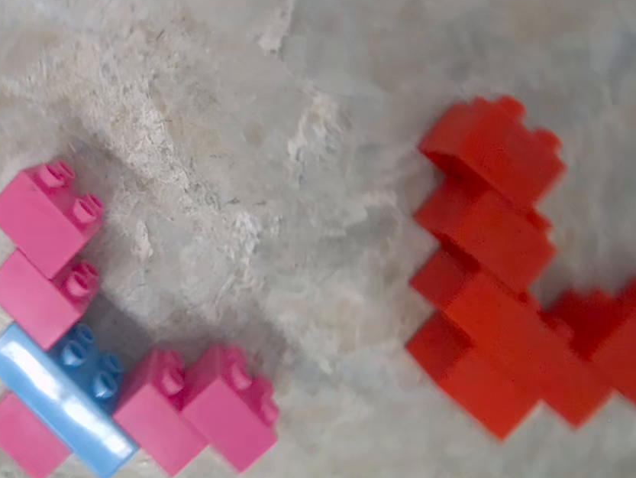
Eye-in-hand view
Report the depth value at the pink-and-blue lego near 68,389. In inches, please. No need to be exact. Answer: around 7 in
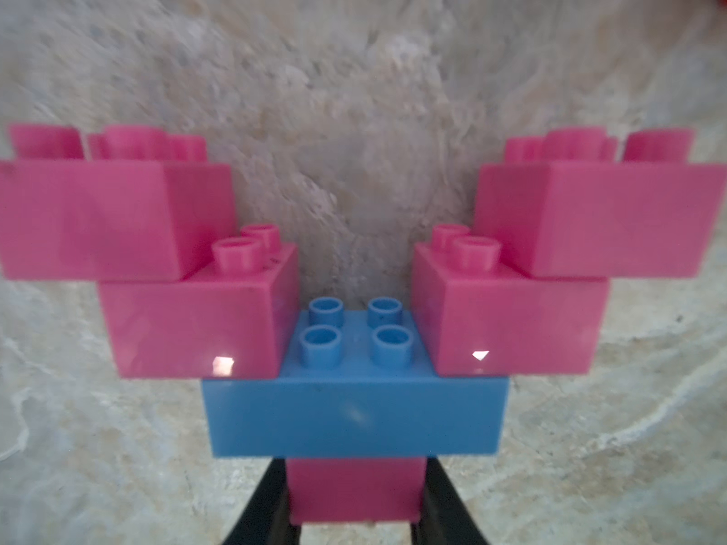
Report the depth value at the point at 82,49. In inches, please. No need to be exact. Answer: around 3 in
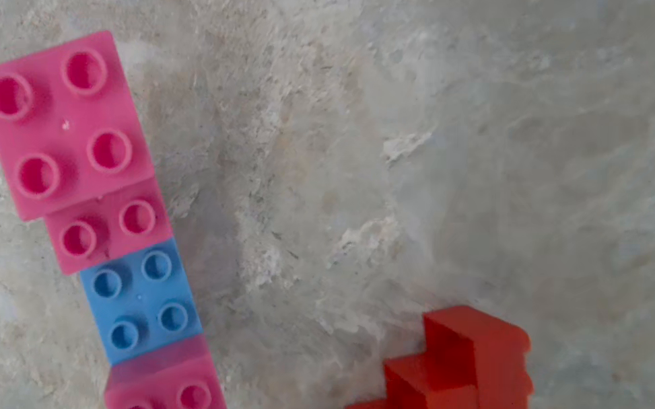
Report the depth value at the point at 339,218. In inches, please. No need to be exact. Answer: around 8 in
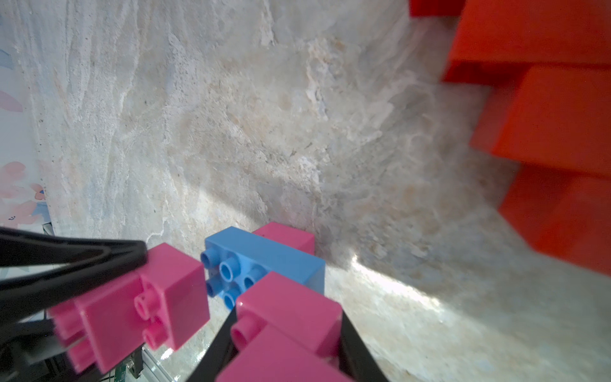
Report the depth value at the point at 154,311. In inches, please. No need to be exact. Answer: around 3 in
